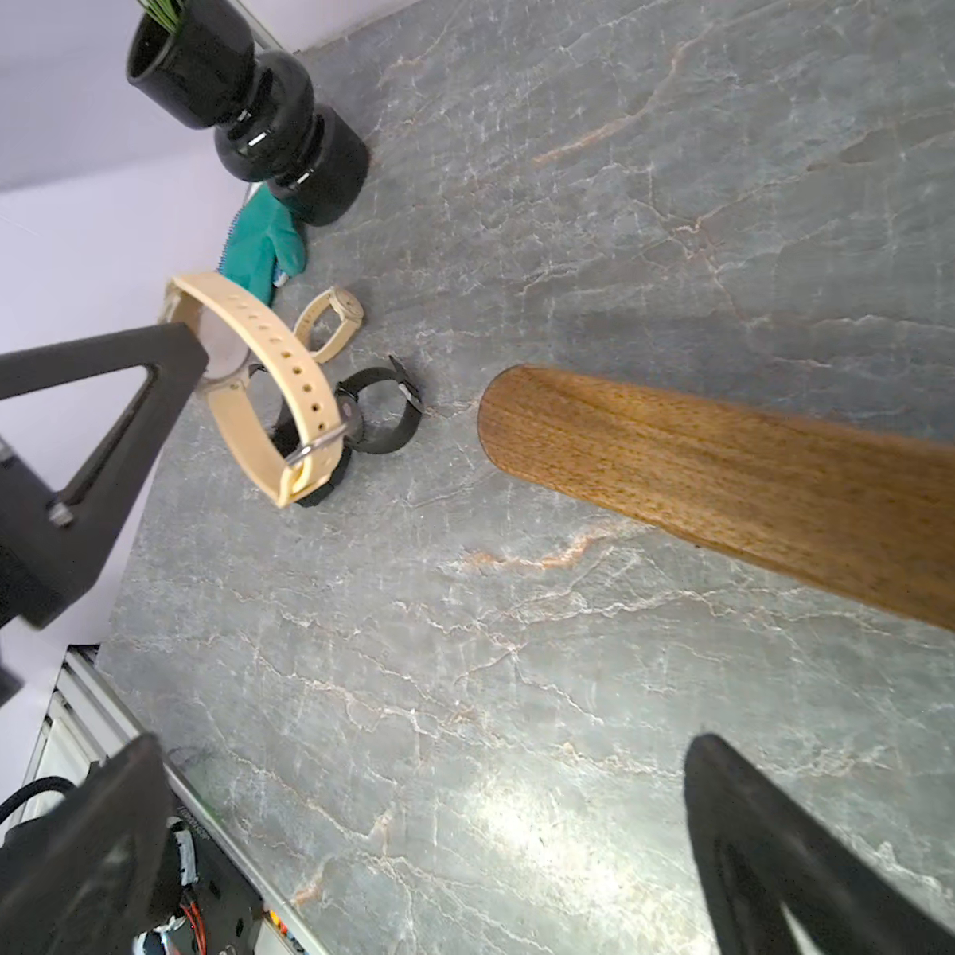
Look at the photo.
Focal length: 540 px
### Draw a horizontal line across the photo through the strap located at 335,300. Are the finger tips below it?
yep

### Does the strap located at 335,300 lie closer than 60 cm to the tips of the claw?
yep

